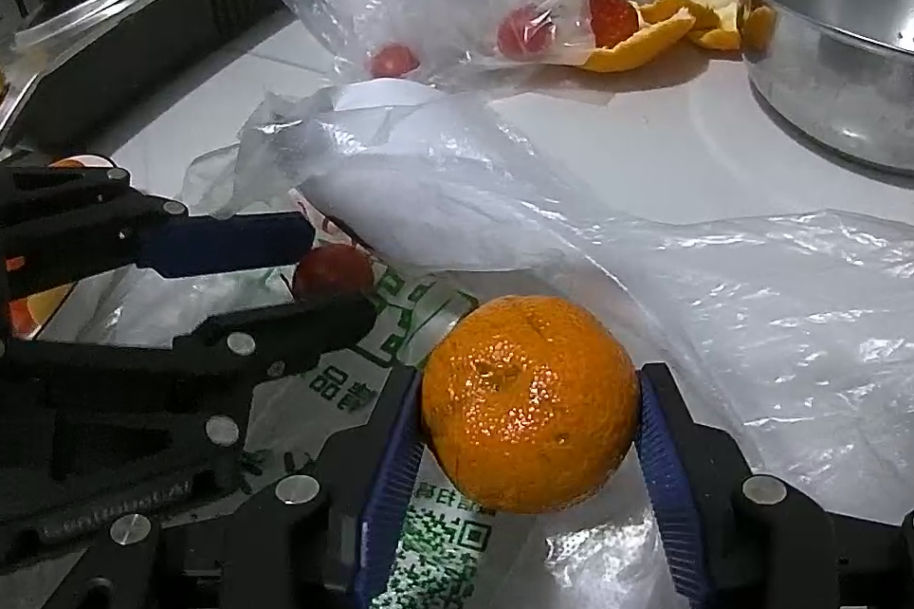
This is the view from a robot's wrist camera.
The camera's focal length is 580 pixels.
**Which would be the incorrect pick if the instruction was 'take the one on the left in this view', the orange at <528, 390> or the saucepan?**
the saucepan

**If a spotlight sweeping sideways lit the saucepan first and then the orange at <528, 390>, which way was it moving, left or right?**
left

**In a camera frame with z pointing forward, is the z-offset from the saucepan to the orange at <528, 390> negative or positive?**
negative

**If you slide a card upward over the picture from the bottom, which of the orange at <528, 390> or the saucepan disappears sooner?**
the orange

